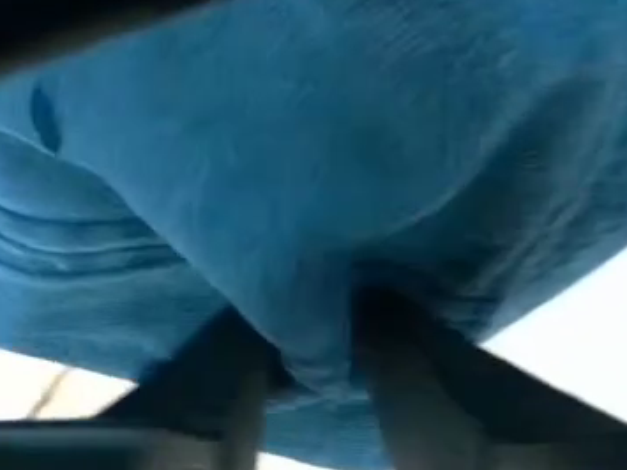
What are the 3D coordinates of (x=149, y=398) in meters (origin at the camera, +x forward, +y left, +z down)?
(0.063, 0.018, 0.018)

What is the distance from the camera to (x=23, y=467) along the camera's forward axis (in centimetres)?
3.4

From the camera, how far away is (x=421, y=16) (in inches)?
2.95

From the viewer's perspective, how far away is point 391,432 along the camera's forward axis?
0.093 m

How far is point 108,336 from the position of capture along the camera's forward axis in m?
0.101

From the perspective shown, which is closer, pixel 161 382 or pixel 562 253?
pixel 161 382

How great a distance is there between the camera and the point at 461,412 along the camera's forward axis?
2.62 inches

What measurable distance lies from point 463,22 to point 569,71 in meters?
0.017

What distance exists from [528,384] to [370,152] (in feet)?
0.119

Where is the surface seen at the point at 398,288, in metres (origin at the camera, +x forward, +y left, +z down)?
(0.095, -0.014, 0.009)

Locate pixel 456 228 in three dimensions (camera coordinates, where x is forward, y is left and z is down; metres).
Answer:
(0.090, -0.022, -0.001)

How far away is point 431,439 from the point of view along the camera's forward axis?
0.077 metres

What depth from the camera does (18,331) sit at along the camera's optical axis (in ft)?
0.327

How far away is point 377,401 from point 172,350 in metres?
0.037

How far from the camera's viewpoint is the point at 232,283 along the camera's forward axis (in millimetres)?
87

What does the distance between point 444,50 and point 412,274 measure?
0.117 ft

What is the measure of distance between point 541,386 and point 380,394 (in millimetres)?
32

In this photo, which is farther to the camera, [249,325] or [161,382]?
[249,325]

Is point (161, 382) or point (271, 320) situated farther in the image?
point (271, 320)

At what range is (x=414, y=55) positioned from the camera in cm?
7.7

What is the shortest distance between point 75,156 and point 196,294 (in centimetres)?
2.9
